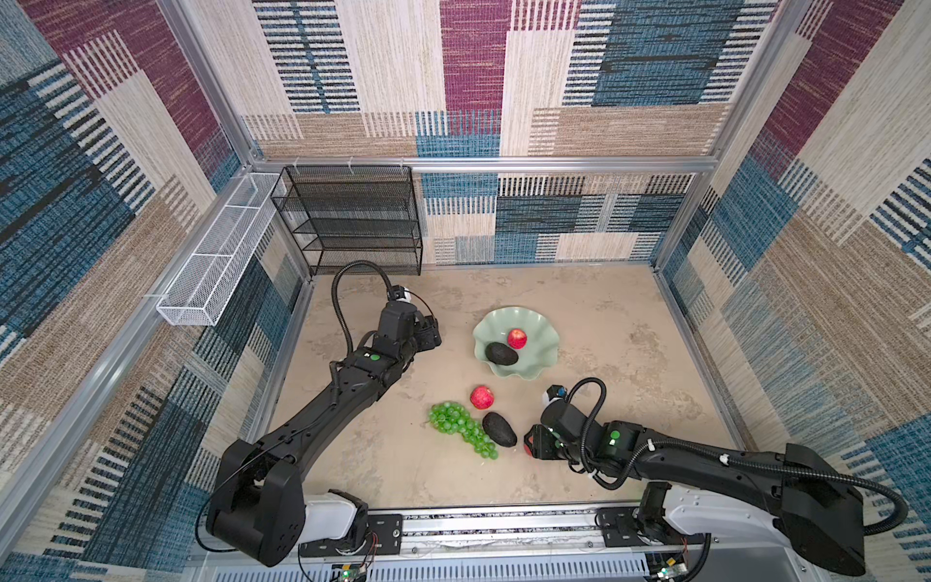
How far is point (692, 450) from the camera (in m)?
0.522
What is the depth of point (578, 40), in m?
0.763
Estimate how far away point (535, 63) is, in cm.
79.6
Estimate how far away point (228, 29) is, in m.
0.741
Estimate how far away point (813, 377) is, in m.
0.714
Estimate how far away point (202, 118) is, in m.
0.803
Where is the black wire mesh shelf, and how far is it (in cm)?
(344, 219), 112.1 cm
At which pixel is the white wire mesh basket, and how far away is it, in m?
(197, 296), 0.713 m
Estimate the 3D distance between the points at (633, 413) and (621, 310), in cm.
33.3
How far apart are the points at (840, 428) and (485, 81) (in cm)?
97.3
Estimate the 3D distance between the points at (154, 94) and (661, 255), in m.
1.355
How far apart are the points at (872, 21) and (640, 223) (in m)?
0.611
